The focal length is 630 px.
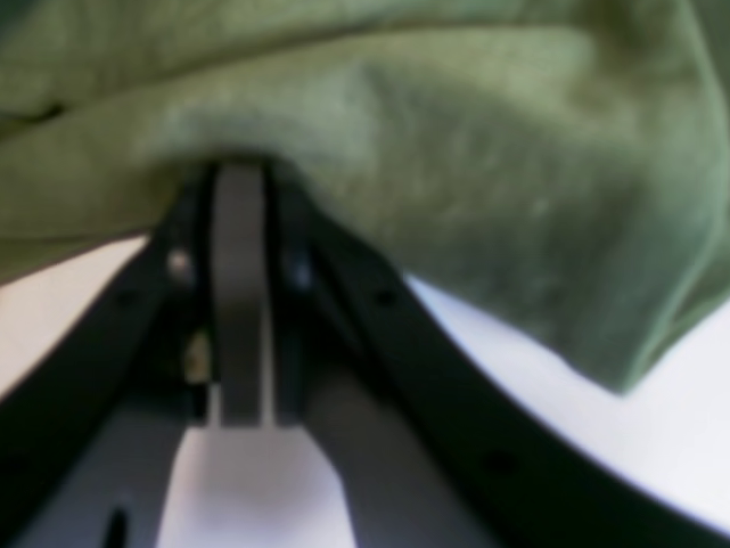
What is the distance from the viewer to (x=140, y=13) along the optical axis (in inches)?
4.33

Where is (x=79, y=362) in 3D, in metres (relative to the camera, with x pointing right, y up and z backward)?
(-0.033, -0.010, -0.069)

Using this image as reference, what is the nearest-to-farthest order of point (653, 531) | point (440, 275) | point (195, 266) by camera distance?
point (653, 531) < point (195, 266) < point (440, 275)

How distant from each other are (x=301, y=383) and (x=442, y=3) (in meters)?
0.07

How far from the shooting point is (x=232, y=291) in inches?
3.56

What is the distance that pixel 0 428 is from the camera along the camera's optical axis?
59mm

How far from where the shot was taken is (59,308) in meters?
0.12

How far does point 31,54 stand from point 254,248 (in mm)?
64

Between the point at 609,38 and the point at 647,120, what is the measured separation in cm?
1.9

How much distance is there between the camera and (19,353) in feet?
0.42

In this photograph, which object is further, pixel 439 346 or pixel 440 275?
pixel 440 275

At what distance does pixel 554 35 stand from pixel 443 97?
2.7 cm

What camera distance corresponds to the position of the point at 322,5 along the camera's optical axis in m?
0.11

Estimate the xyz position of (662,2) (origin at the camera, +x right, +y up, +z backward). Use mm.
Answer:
(53, 50, -121)

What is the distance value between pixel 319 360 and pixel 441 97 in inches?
2.03

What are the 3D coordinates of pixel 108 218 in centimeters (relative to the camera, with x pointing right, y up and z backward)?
(-5.0, 1.1, -11.6)

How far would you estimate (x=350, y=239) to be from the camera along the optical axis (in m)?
0.10

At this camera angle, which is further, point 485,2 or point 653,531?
point 485,2

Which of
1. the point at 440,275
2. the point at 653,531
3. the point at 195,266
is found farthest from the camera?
the point at 440,275

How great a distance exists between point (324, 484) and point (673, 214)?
0.287 ft

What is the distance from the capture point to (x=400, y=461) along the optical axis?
7.2 centimetres

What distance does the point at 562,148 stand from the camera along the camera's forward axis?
0.11 metres
